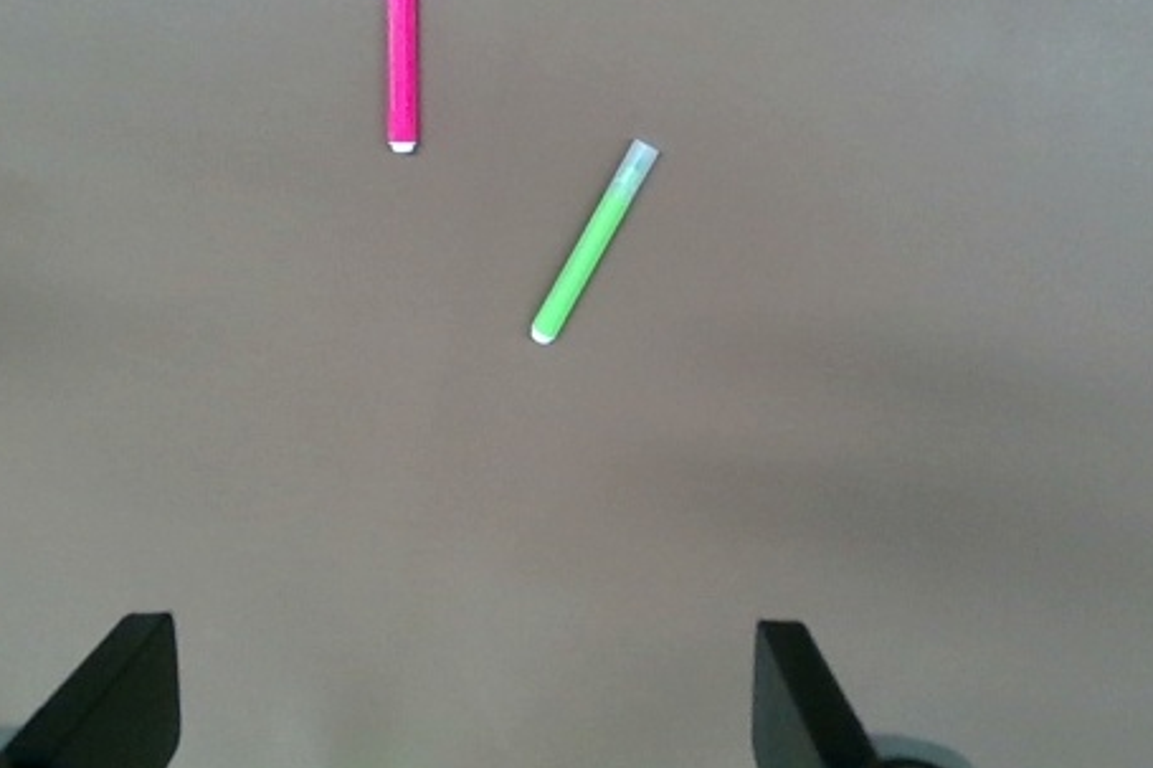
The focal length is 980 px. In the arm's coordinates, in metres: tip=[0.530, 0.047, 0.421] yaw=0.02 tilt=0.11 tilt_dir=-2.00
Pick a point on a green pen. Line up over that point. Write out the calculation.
Green pen: pixel (589, 252)
Where the gripper would land: (551, 231)
Gap right in the picture ≈ 0.022 m
Gap up in the picture ≈ -0.011 m
Picture right, in the arm's axes = (cos(yaw), sin(yaw)) = (cos(0.02), sin(0.02)) = (1.000, 0.020)
Picture up, in the arm's axes = (-sin(yaw), cos(yaw)) = (-0.020, 1.000)
Move = gap right × picture right + gap up × picture up = 0.022 × (1.000, 0.020) + (-0.011) × (-0.020, 1.000) = (0.022, -0.011) m
Goal = tip + move = (0.530, 0.047) + (0.022, -0.011) = (0.552, 0.036) m
Distance to move = √(0.022² + (-0.011)²) = 0.025 m
Lined up before the move (within 0.02 m)? 0.025 ≥ 0.02, so no
